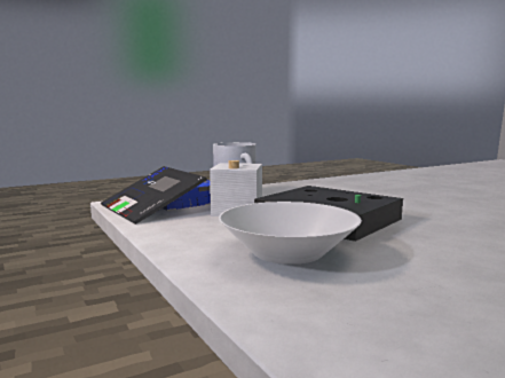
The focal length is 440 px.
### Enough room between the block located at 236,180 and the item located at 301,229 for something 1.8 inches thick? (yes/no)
Yes

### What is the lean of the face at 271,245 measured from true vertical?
43°

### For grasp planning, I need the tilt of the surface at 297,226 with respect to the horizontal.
46°

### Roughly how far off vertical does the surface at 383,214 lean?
0°

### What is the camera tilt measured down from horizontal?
11°

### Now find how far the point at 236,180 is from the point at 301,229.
5.8 inches

